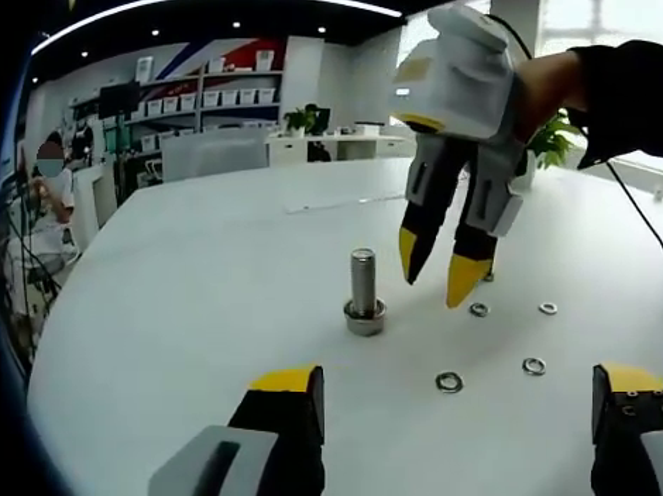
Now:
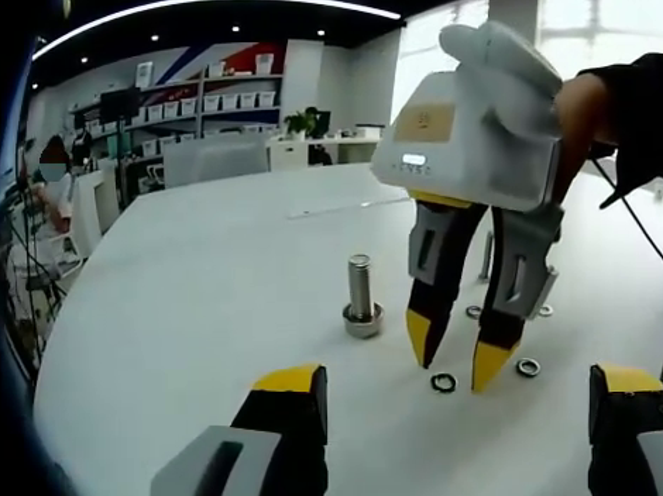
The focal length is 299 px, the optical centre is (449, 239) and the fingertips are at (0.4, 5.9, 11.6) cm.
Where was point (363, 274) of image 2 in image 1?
[366, 268]
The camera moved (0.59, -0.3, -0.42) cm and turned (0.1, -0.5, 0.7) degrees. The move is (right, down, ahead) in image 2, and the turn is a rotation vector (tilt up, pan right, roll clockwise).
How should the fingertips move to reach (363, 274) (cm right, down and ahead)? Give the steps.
In image 1: (366, 268)
Lens distortion: small
Without the rotation = (366, 268) rotated by (-0.1, 0.5, -0.7) degrees = (369, 269)
Shift in x = 369 − 363 = 6 px, too small to triangulate
Estimated depth ≈ 22.1 cm
Right of the camera ≈ -6.6 cm
Down from the camera ≈ 2.7 cm
From the fingertips = (right, down, depth) − fingertips = (-6.6, 2.7, 22.1) − (0.4, 5.9, 11.6) = (-7.0, -3.2, 10.5) cm
Between the fingers? no
